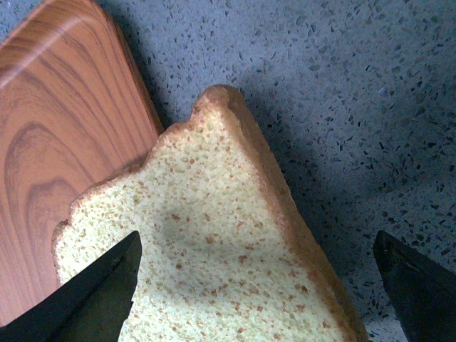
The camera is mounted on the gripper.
### How much further along its pointing direction must the tool tip go to reach the level of the orange wood-grain tray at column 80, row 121? Answer in a sentence.
Only counting the approach direction, the orange wood-grain tray is forward of the fingertip plane by 2.6 inches.

### Check whether the orange wood-grain tray lies right of the TCP.
no

### In the picture from the camera on the wrist, what's the up/down difference between the orange wood-grain tray and the gripper's direction line? Answer in a sentence.
The vertical component of the orange wood-grain tray's offset from the gripper axis, in the wrist image, is 0.8 inches up.

